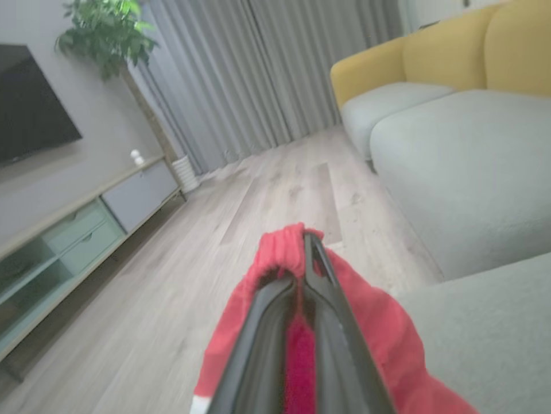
In the depth comparison of the wooden floor at x=171, y=269 and pixel x=410, y=72, the closer one is the wooden floor at x=171, y=269.
In the depth comparison of pixel x=143, y=206 and pixel x=264, y=149, the closer one is pixel x=143, y=206.
In the depth comparison of pixel x=169, y=60 and pixel x=357, y=254, the closer one is pixel x=357, y=254.
In the depth comparison of pixel x=37, y=157 and pixel x=240, y=156, the closer one is pixel x=37, y=157.
As the crow flies, the wooden floor at x=171, y=269 to pixel x=357, y=254 is 1.08 meters.
The Euclidean distance from pixel x=240, y=156 to pixel x=143, y=206 measures 1.71 meters.
As the crow flies, pixel x=37, y=157 to pixel x=410, y=72 is 2.79 meters.
